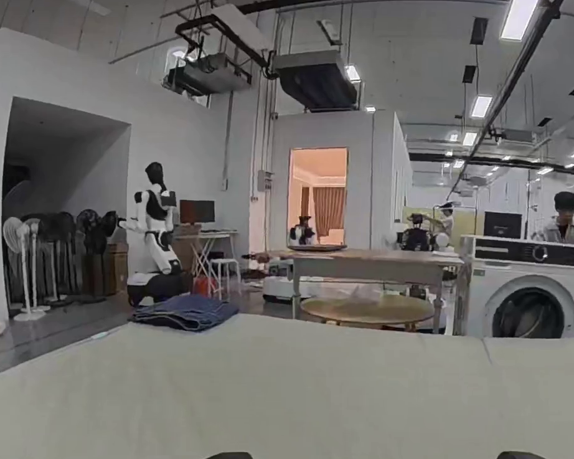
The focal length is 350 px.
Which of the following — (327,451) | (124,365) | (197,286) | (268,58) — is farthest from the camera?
(268,58)

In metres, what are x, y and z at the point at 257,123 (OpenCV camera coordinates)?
(-0.604, -2.003, 6.604)

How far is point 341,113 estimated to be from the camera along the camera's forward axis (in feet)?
22.104

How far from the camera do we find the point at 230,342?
0.843 metres

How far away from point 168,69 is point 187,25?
5.281ft

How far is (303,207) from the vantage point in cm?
739.0

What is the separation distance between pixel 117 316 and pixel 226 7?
362.0 centimetres

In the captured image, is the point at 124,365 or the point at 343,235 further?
the point at 343,235

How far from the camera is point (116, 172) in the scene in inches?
195.11

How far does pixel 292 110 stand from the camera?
7258 millimetres

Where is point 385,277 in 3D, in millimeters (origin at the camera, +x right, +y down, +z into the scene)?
(470, 225, 1637)

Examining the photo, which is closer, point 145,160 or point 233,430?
point 233,430

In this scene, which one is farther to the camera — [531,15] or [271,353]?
[531,15]

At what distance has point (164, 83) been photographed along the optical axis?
5.998m

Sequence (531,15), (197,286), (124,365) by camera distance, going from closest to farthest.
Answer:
1. (124,365)
2. (531,15)
3. (197,286)

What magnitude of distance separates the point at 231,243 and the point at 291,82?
2949 millimetres

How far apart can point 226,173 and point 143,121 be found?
76.67 inches

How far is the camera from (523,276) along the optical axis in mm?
1267

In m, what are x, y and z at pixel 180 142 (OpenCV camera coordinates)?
(-1.840, -1.513, 5.945)

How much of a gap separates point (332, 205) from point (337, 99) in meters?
2.100

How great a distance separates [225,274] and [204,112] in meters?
3.332

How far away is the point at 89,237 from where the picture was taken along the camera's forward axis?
428.9 cm

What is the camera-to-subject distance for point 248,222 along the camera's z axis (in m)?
6.485
